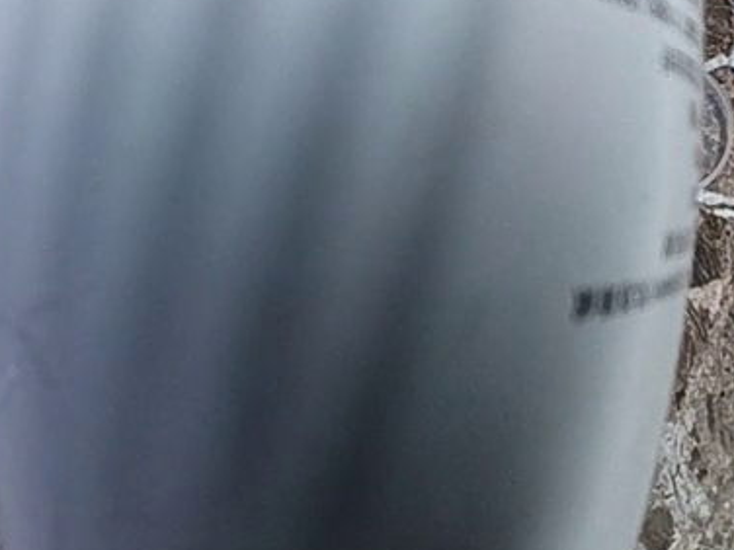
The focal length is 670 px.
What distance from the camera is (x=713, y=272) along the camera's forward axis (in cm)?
22.6

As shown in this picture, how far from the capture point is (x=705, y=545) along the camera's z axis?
0.199m

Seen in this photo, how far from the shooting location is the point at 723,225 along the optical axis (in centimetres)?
22.9

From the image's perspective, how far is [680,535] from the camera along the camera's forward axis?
0.667 ft
